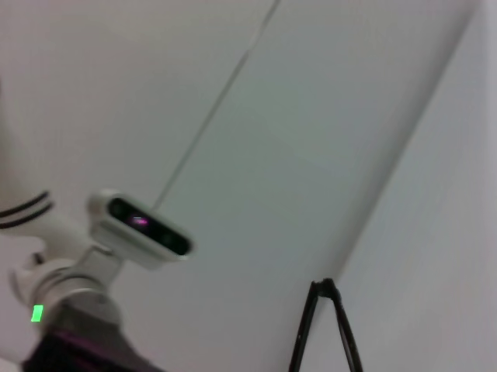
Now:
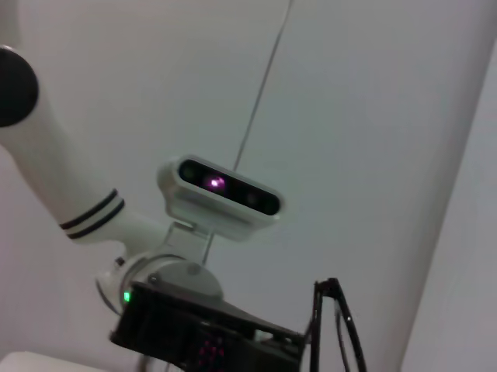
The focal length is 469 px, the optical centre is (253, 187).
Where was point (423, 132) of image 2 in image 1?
[337, 184]
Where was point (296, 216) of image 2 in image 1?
[211, 237]
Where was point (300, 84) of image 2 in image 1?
[239, 120]
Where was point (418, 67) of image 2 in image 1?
[343, 128]
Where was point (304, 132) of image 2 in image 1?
[234, 163]
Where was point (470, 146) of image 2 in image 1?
[373, 204]
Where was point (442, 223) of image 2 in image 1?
[338, 267]
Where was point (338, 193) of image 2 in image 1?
[253, 223]
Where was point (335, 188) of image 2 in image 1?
[252, 219]
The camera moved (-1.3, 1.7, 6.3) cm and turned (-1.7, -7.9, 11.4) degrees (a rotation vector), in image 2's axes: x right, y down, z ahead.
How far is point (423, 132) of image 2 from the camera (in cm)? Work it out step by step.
In image 1: (337, 184)
Lens distortion: small
Corrected for the turn = (337, 184) rotated by (1.7, 7.9, -11.4) degrees = (402, 146)
Parallax in x = 402 − 423 = -21 px
Pixels from centre = 402 − 253 = 149 px
Depth = (focal length × move right − pixels from centre × move ahead) / parallax = (469 × (-1.3) − 149 × 6.3) / (-21) = (-609.7 − 938.7) / (-21) = -1548.4 / (-21) = 73.7 cm
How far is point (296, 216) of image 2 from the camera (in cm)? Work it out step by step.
In image 1: (211, 237)
Lens distortion: small
Corrected for the turn = (211, 237) rotated by (1.7, 7.9, -11.4) degrees = (285, 224)
Parallax in x = 285 − 296 = -11 px
Pixels from centre = 285 − 253 = 32 px
Depth = (focal length × move right − pixels from centre × move ahead) / parallax = (469 × (-1.3) − 32 × 6.3) / (-11) = (-609.7 − 201.6) / (-11) = -811.3 / (-11) = 73.8 cm
